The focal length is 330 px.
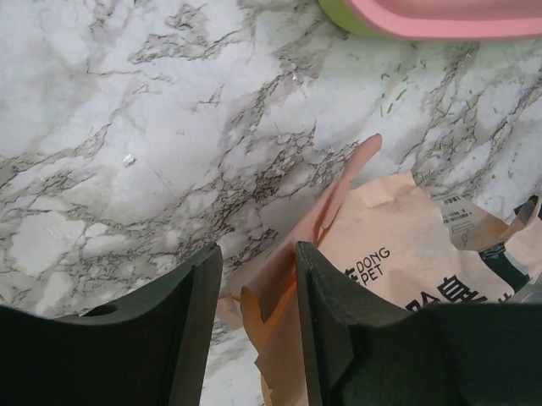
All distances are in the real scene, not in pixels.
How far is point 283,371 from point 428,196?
0.147 metres

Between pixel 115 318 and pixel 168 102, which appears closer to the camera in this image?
pixel 115 318

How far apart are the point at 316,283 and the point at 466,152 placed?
0.347 meters

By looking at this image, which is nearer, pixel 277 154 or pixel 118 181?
pixel 118 181

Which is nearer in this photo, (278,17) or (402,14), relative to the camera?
(402,14)

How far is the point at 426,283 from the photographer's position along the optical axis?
19.4cm

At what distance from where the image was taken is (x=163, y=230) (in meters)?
0.286

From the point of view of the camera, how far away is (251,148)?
29.6 centimetres

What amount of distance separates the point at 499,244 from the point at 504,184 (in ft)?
0.705

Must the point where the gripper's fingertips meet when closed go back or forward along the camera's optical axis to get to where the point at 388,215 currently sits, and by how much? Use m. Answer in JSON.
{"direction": "forward", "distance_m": 0.054}

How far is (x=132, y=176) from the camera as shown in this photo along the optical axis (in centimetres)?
27.1

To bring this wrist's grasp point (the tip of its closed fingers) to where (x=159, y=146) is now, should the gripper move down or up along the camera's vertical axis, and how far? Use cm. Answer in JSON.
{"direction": "up", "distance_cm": 6.9}

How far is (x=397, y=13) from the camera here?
8.84 inches

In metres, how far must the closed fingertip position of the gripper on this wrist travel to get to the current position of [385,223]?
0.090

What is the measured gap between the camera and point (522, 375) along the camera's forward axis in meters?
0.029

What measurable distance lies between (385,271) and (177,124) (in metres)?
0.198

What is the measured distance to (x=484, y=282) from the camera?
0.201m

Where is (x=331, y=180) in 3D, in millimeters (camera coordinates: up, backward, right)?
(26, -324, 56)

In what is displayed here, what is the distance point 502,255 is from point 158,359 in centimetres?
22.9

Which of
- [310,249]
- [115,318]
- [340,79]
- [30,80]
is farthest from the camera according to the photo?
[340,79]

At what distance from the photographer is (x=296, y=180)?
0.313 m

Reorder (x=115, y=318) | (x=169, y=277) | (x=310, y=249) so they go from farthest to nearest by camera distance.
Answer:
(x=310, y=249)
(x=169, y=277)
(x=115, y=318)

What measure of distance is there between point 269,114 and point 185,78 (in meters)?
0.076

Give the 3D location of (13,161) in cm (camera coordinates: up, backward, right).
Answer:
(3.5, -24.5, -19.5)

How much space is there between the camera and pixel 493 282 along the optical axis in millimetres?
203

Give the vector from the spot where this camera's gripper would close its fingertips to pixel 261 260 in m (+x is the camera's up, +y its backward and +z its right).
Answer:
(-0.030, -0.159, -0.005)

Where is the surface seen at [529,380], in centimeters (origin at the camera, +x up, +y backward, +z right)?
(-1.5, -2.9, 2.3)
